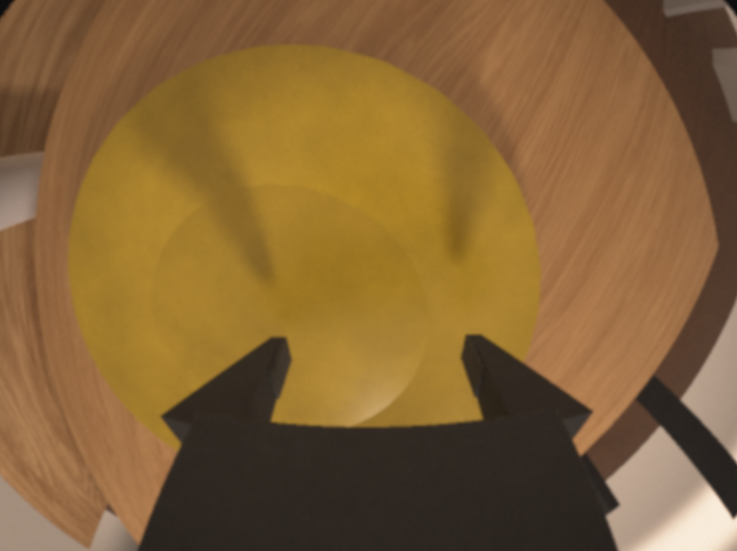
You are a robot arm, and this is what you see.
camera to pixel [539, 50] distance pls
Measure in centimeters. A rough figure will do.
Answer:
Approx. 10 cm
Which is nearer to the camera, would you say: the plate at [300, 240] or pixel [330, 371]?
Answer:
The plate at [300, 240]
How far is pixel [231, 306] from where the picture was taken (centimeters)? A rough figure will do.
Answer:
Approx. 13 cm
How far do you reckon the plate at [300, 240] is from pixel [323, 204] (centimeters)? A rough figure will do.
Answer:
Approx. 2 cm
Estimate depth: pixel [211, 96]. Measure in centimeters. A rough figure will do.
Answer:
Approx. 8 cm
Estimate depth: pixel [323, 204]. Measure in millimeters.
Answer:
Approx. 118 mm
